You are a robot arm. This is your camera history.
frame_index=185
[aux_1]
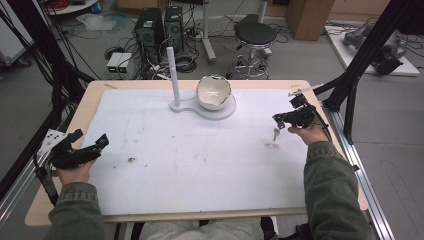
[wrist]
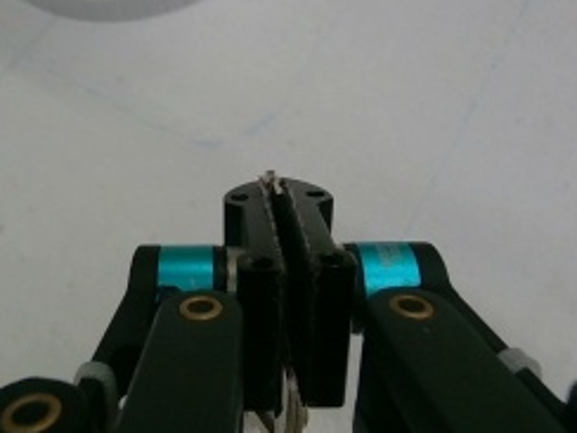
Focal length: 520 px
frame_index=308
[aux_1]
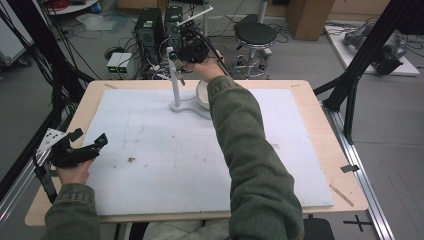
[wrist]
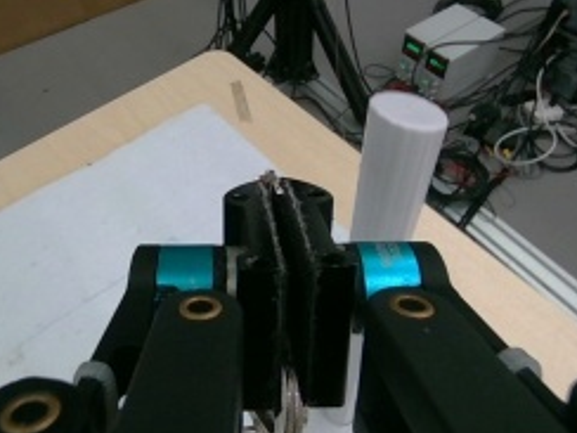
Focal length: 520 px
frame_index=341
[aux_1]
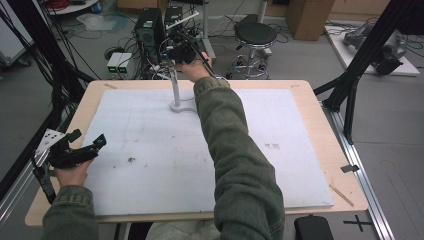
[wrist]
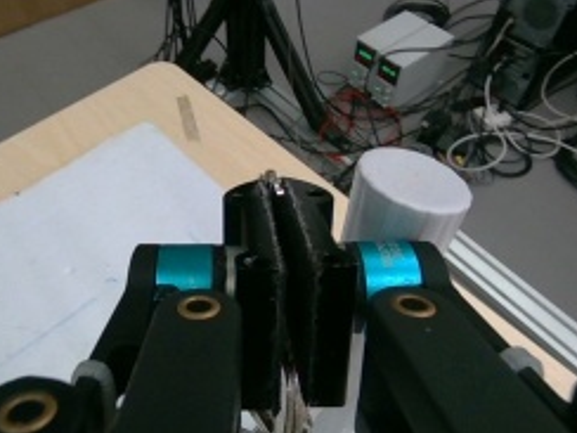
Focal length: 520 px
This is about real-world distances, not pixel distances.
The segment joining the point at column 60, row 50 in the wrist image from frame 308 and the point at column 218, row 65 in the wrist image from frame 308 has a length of one hundred thirty-two centimetres.
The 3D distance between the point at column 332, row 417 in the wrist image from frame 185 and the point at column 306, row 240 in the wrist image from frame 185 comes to twelve centimetres.
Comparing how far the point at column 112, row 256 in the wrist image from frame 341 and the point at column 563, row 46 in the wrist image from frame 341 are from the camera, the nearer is the point at column 112, row 256 in the wrist image from frame 341.
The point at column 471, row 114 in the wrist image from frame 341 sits one hundred forty-two centimetres from the camera.
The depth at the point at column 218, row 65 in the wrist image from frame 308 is sixty centimetres.
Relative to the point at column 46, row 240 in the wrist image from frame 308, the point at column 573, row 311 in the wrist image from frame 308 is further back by sixty-nine centimetres.
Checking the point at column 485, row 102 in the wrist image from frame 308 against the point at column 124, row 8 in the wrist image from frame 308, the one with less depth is the point at column 485, row 102 in the wrist image from frame 308.
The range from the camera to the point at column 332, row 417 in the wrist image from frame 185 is eighteen centimetres.
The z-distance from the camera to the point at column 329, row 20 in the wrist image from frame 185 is twenty-five centimetres.
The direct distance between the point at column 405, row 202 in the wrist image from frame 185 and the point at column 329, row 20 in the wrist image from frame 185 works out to ten centimetres.
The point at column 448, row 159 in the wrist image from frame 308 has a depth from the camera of one hundred thirty-two centimetres.
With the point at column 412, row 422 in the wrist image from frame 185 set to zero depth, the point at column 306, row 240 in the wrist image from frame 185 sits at three centimetres.
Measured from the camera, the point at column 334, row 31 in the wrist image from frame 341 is one hundred seventy-two centimetres away.
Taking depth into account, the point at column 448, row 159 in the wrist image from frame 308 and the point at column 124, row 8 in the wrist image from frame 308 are one hundred twenty-six centimetres apart.
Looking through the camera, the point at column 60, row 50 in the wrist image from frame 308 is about one hundred sixty-six centimetres away.
